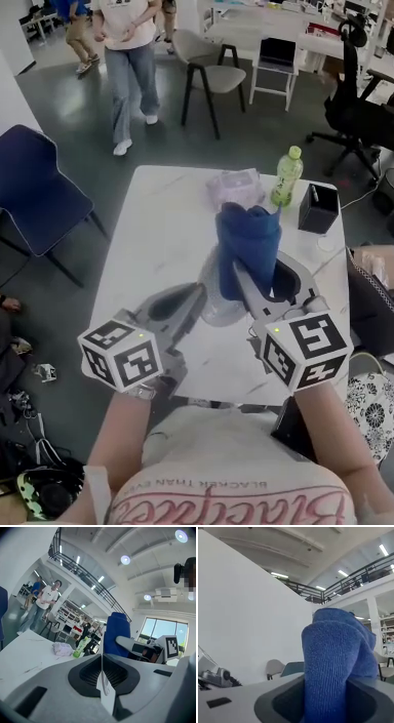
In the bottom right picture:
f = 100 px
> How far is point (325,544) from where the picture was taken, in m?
4.264
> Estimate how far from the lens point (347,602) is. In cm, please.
322.6
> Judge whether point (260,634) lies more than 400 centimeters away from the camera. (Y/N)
N
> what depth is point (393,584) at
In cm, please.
167.4
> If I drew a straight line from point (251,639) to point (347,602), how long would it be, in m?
3.278
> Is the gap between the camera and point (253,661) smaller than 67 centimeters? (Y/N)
N
